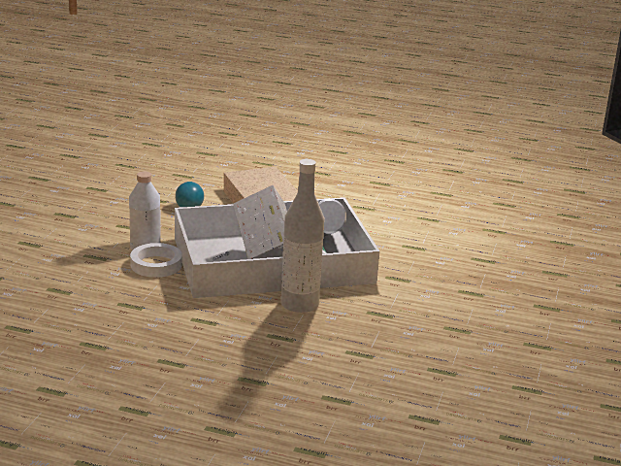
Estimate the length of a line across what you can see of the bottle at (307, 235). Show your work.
Physical span ≈ 7.2 cm
Endpoints: (284, 234), (322, 236)
Apparent span = √((322 − 284)² + (236 − 234)²) = 38 px
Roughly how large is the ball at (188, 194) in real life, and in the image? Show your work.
Physical span ≈ 6.3 cm
Endpoints: (175, 194), (203, 194)
Apparent span = 203 − 175 = 28 px
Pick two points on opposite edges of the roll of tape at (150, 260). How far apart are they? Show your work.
Physical span ≈ 10.2 cm
Endpoints: (131, 260), (181, 260)
Apparent span = 181 − 131 = 50 px
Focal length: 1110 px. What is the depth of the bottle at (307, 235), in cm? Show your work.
Depth = focal length × physical span ÷ apparent span = 1110 × 7.2 ÷ 38 = 210.3 cm
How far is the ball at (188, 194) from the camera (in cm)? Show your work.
Depth = focal length × physical span ÷ apparent span = 1110 × 6.3 ÷ 28 = 249.8 cm
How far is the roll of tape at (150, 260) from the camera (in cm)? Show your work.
Depth = focal length × physical span ÷ apparent span = 1110 × 10.2 ÷ 50 = 226.4 cm
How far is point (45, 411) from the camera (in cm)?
182.6
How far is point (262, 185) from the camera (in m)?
2.557
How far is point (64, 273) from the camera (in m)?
2.244
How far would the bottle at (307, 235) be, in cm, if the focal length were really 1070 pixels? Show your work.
Depth = focal length × physical span ÷ apparent span = 1070 × 7.2 ÷ 38 = 202.7 cm
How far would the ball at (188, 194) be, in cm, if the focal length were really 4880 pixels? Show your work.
Depth = focal length × physical span ÷ apparent span = 4880 × 6.3 ÷ 28 = 1098.0 cm
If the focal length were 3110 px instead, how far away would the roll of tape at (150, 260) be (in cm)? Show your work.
Depth = focal length × physical span ÷ apparent span = 3110 × 10.2 ÷ 50 = 634.4 cm
